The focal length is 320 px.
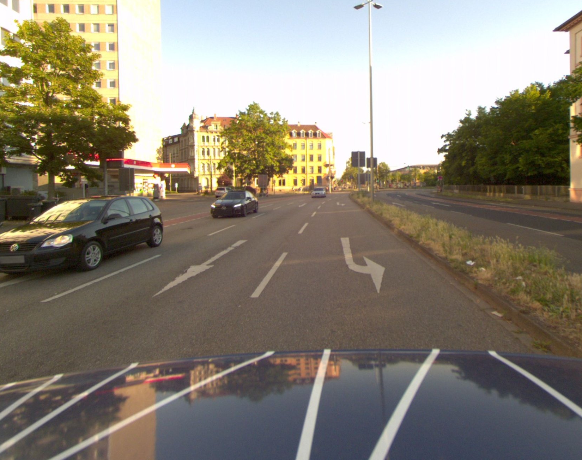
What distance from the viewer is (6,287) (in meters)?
6.71

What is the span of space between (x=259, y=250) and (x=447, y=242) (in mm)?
4694

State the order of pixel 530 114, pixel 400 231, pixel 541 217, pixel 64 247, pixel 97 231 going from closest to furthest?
1. pixel 64 247
2. pixel 97 231
3. pixel 400 231
4. pixel 541 217
5. pixel 530 114

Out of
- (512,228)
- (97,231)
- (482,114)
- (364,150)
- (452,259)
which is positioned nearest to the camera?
(452,259)

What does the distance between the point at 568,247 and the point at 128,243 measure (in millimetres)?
10747

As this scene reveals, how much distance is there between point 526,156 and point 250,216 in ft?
80.5

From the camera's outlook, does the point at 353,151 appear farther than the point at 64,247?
Yes

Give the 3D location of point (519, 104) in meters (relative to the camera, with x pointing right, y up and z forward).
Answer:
(21.45, 11.58, 26.52)

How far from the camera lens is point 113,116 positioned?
65.2ft

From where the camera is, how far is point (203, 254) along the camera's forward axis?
865cm

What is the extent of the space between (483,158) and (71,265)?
3515cm

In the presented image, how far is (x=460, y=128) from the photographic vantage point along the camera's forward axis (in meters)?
39.3

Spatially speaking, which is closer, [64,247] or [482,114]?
[64,247]

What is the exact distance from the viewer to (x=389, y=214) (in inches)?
540

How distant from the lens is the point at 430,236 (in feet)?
25.6

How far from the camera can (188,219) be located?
18.9 meters

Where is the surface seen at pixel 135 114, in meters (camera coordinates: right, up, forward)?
(-24.53, 18.62, 52.73)

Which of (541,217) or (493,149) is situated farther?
(493,149)

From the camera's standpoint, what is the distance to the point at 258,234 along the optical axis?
1158 cm

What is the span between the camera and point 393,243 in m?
8.75

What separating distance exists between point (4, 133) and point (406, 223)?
63.1 feet

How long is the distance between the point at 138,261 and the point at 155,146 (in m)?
57.4

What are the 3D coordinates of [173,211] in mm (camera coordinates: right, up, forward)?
(-8770, 1569, 25783)
